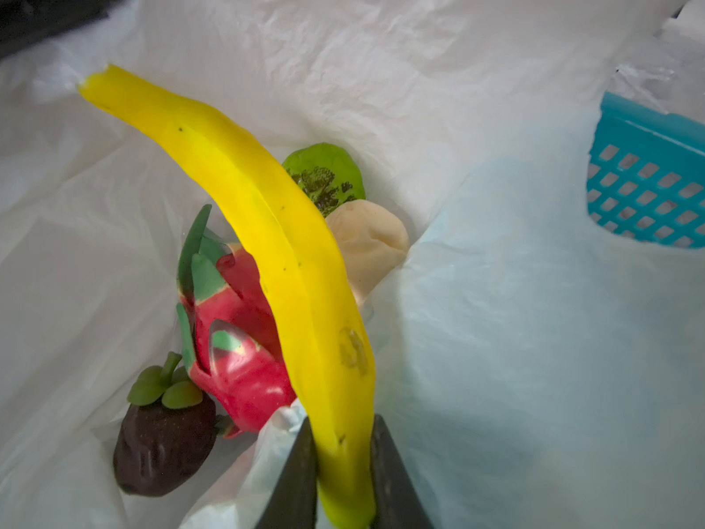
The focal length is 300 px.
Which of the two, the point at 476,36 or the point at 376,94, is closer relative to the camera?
the point at 476,36

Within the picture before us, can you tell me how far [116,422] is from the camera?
0.18m

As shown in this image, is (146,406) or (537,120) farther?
(146,406)

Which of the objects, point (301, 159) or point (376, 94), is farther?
point (301, 159)

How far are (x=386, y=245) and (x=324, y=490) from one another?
0.12 meters

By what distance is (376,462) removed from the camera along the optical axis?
6.4cm

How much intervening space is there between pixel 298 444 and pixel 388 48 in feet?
0.44

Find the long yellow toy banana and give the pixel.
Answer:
(247, 183)

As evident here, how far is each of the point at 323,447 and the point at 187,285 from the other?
0.16m

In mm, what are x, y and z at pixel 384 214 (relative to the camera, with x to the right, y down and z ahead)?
(18, -27, 174)

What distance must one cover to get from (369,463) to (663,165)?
0.699ft

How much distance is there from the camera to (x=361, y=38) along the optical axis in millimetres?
122

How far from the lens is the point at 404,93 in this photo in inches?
5.12

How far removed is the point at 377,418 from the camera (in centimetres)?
7.9

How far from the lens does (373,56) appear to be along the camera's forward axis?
12.5 cm

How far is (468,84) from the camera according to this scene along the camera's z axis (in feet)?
0.36

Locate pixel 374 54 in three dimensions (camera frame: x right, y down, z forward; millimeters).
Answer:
(9, -83, 124)

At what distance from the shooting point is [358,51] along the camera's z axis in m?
0.13
